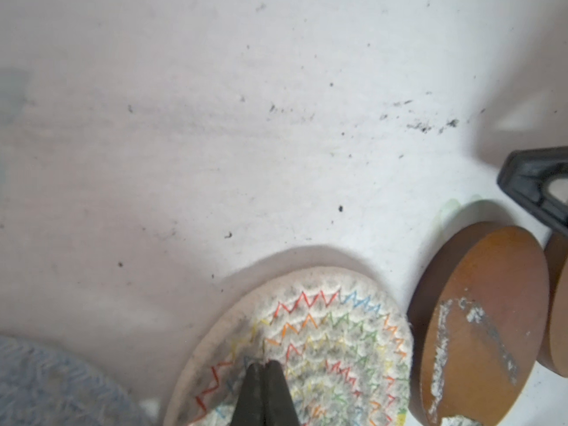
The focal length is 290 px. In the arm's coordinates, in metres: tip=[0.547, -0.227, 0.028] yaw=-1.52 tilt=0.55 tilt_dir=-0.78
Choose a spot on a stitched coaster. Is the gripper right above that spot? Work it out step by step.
Stitched coaster: pixel (333, 369)
Where the gripper would land: (250, 364)
Error right in the image: about 0.031 m
Error up in the image: about -0.006 m
Image right, in the arm's axes = (cos(yaw), sin(yaw)) = (cos(-1.52), sin(-1.52)) = (0.051, -0.999)
Image up, in the arm's axes = (-sin(yaw), cos(yaw)) = (0.999, 0.051)
Move = error right * image right + error up * image up = 0.031 * (0.051, -0.999) + (-0.006) * (0.999, 0.051) = (-0.004, -0.031) m
Goal = tip + move = (0.547, -0.227) + (-0.004, -0.031) = (0.543, -0.258) m
Distance to move = sqrt((-0.004)^2 + (-0.031)^2) = 0.031 m
Lined up (within 0.02 m)? 0.031 >= 0.02, so no
